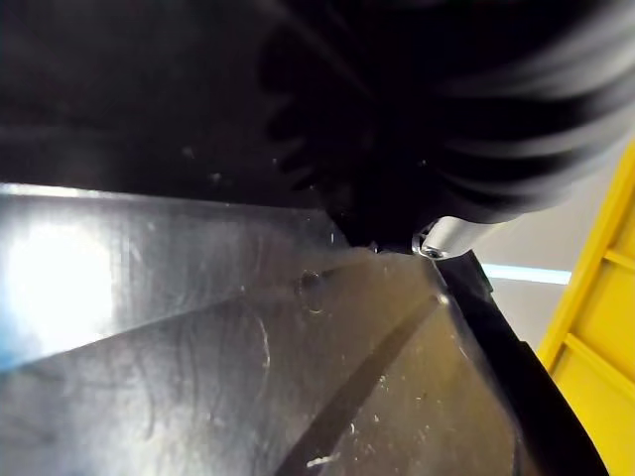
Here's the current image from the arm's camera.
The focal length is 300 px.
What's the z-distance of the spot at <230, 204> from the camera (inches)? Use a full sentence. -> Measured from the camera, the spot at <230, 204> is 2.4 in away.
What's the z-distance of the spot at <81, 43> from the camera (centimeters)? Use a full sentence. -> The spot at <81, 43> has a depth from the camera of 3.6 cm.
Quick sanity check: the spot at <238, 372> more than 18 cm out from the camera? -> No.
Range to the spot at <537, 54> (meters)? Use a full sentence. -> The spot at <537, 54> is at a depth of 0.043 m.
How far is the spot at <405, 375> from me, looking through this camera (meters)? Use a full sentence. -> The spot at <405, 375> sits 0.154 m from the camera.
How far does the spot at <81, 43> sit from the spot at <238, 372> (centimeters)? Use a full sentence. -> A string stretched from the spot at <238, 372> to the spot at <81, 43> would measure 8.8 cm.
